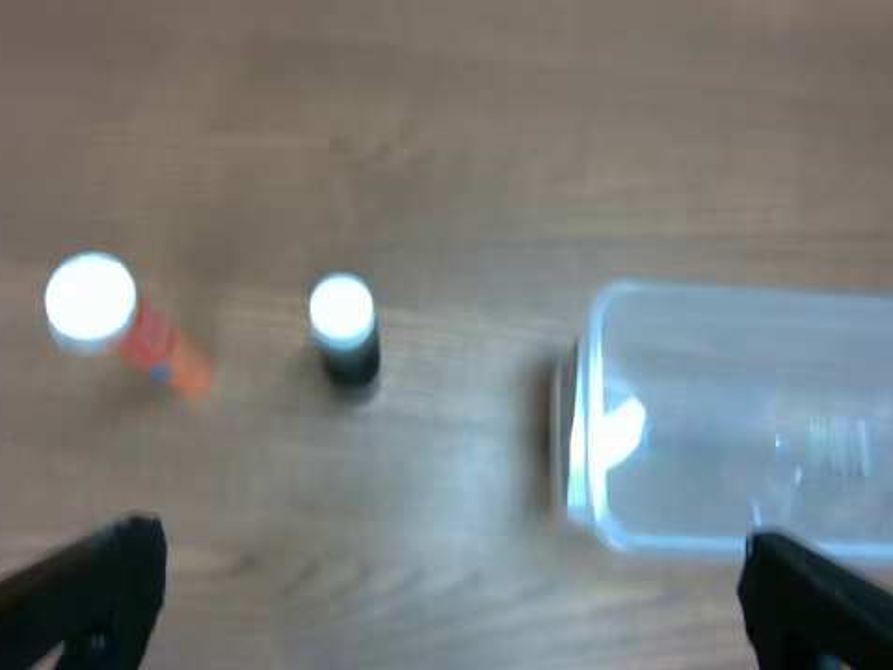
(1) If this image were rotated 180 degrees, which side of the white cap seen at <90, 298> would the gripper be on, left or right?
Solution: left
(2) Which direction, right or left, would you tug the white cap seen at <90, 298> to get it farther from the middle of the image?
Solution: left
